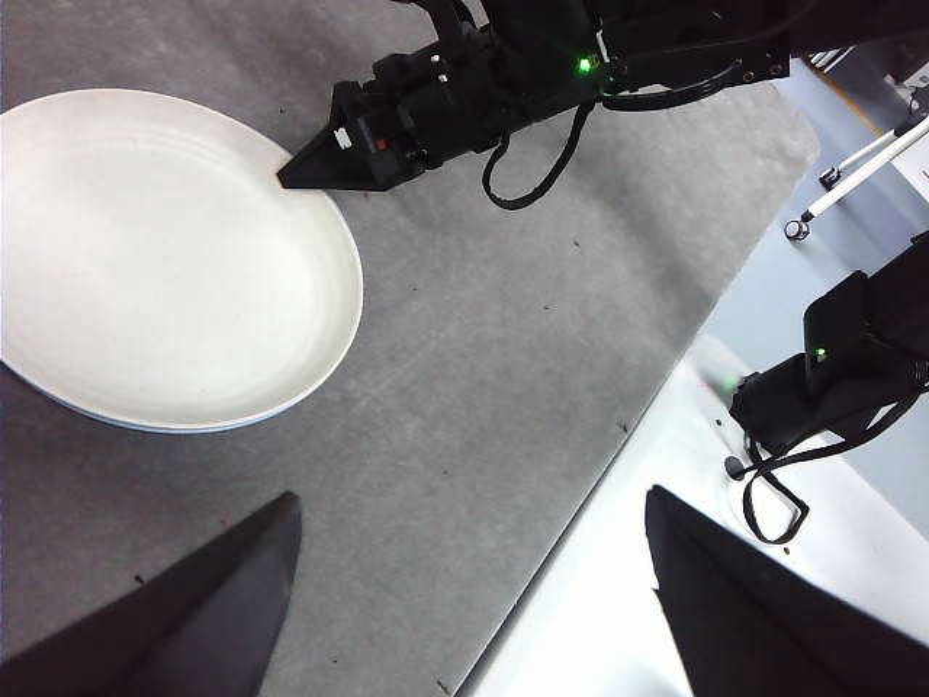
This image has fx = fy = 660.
Q1. In order to align with the white plate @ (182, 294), should the arm translate left or right? Reply in plain English.
A1. left

Q2. How far ahead of the fingertips, along the gripper's axis, is the white plate (metres)? No need to be exact. Reply in plain English.
A2. Around 0.24 m to go.

